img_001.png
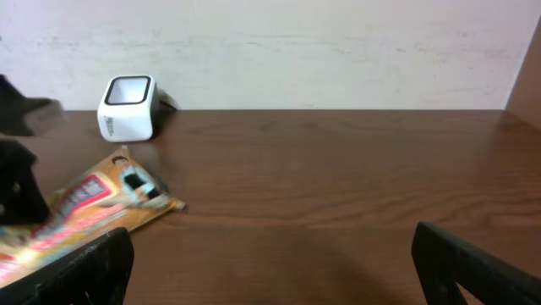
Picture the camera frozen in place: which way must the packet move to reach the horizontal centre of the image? right
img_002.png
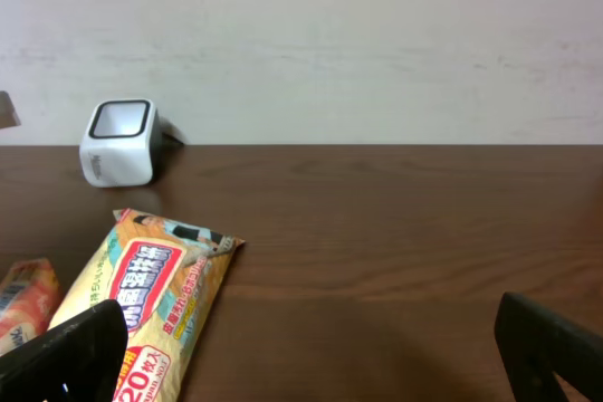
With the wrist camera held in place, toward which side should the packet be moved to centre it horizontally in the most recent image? right
